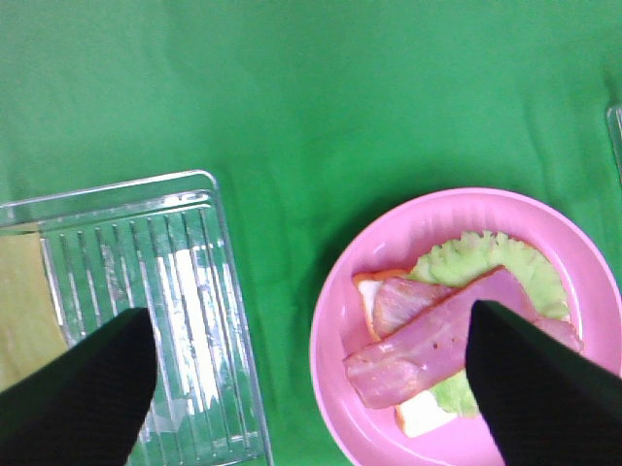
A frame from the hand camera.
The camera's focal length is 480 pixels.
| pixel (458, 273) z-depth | 12 in |
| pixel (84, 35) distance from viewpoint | 12 in |
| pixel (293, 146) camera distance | 13 in |
